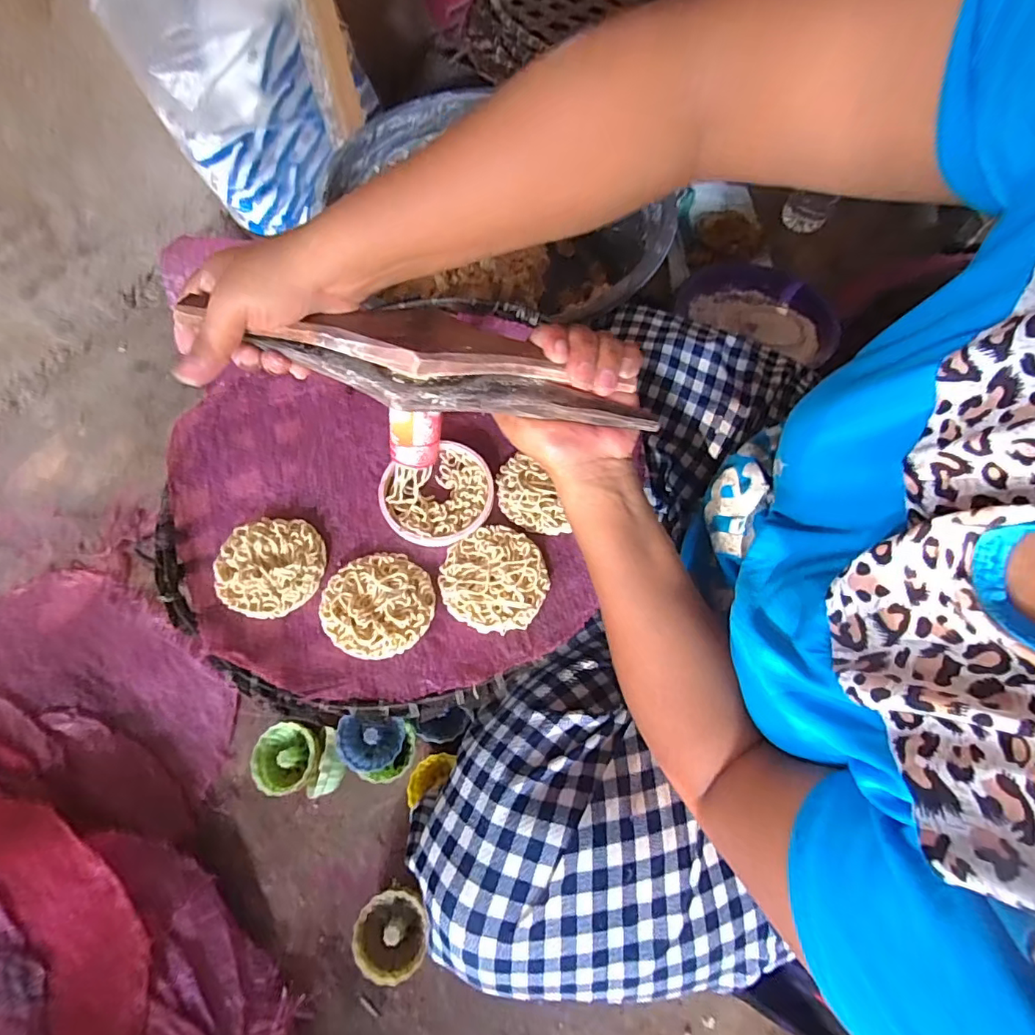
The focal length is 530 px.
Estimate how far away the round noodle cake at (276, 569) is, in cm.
38.7
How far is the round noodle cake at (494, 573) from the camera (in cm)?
38.2
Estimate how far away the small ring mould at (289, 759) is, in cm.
51.9
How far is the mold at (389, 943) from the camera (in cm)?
46.2
